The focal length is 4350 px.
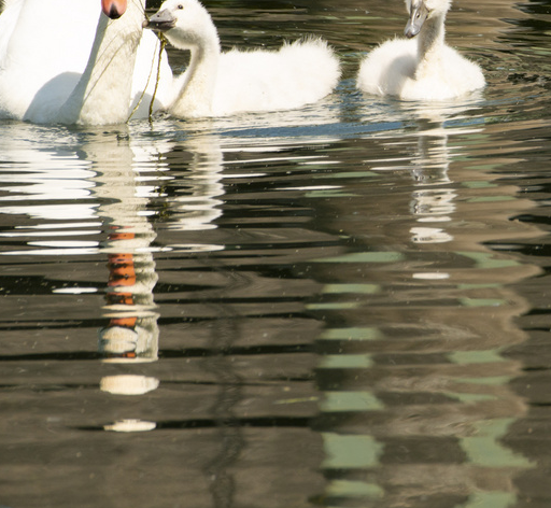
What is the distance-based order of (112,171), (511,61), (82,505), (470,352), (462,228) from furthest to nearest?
(511,61) > (112,171) > (462,228) > (470,352) > (82,505)

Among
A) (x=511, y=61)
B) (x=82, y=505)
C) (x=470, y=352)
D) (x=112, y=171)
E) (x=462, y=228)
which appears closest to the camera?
(x=82, y=505)

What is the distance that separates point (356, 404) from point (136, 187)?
553 centimetres

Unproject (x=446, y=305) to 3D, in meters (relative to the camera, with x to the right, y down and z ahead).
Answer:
(0.51, 0.15, 13.03)

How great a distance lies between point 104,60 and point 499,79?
2.23 metres

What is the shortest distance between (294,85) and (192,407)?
8696 mm

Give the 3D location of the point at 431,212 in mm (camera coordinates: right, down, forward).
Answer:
(547, -146, 15303)

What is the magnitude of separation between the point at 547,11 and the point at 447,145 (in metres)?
5.98

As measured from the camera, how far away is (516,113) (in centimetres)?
1885

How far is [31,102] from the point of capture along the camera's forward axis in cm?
1942

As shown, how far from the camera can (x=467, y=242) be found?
14405mm

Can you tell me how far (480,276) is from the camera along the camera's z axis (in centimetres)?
1359

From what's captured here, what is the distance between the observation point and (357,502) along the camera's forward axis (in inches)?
402

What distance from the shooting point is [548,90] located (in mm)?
19614

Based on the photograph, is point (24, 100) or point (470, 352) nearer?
point (470, 352)

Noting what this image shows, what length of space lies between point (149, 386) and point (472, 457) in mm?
1342

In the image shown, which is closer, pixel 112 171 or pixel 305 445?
pixel 305 445

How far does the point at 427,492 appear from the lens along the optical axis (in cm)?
1034

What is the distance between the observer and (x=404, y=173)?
16.7m

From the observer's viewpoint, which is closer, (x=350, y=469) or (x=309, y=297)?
(x=350, y=469)

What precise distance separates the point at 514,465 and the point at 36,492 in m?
1.17

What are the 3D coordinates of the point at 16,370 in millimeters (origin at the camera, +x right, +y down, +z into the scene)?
(-719, 324, 12085)

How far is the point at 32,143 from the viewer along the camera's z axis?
1862cm
